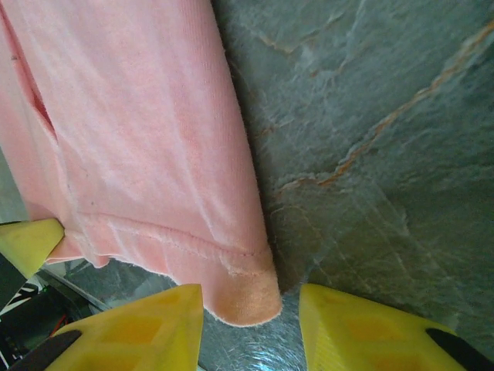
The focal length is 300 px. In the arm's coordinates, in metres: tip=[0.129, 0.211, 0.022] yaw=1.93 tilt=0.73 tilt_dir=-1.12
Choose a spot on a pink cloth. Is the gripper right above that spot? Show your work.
Pink cloth: at (124, 144)
Where the gripper would land: (251, 296)
Error right in the image ~ -0.071 m
Error up in the image ~ 0.031 m
Image right, in the arm's axes = (cos(yaw), sin(yaw)) = (cos(1.93), sin(1.93)) = (-0.352, 0.936)
Image up, in the arm's axes = (-sin(yaw), cos(yaw)) = (-0.936, -0.352)
Move = error right * image right + error up * image up = -0.071 * (-0.352, 0.936) + 0.031 * (-0.936, -0.352) = (-0.004, -0.077) m
Goal = tip + move = (0.129, 0.211) + (-0.004, -0.077) = (0.125, 0.134) m
Distance to move = sqrt((-0.004)**2 + (-0.077)**2) = 0.077 m
Lined up (within 0.02 m)? 0.077 >= 0.02, so no
